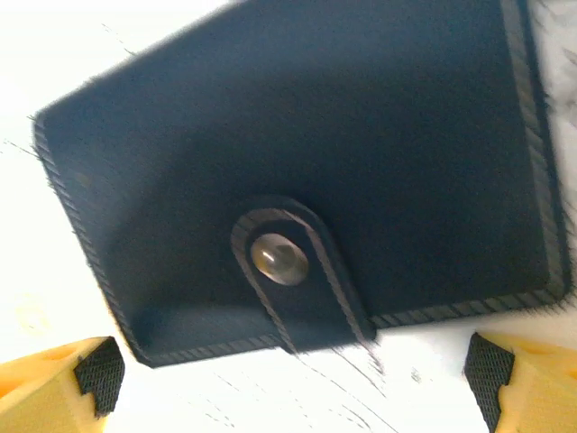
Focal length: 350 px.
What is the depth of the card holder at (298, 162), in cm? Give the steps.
Real span: about 11.5 cm
Edges: (66, 212), (548, 129)
Apparent span = sqrt((548 - 66)^2 + (212 - 129)^2) = 489 px
Depth = focal length * real span / apparent span = 350 * 11.5 / 489 = 8.2 cm
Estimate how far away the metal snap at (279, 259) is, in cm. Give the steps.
Real span: about 1.4 cm
Edges: (255, 241), (303, 278)
Apparent span = sqrt((303 - 255)^2 + (278 - 241)^2) = 61 px
Depth = focal length * real span / apparent span = 350 * 1.4 / 61 = 8.0 cm
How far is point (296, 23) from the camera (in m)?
0.07
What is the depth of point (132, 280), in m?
0.10
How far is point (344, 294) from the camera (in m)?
0.08
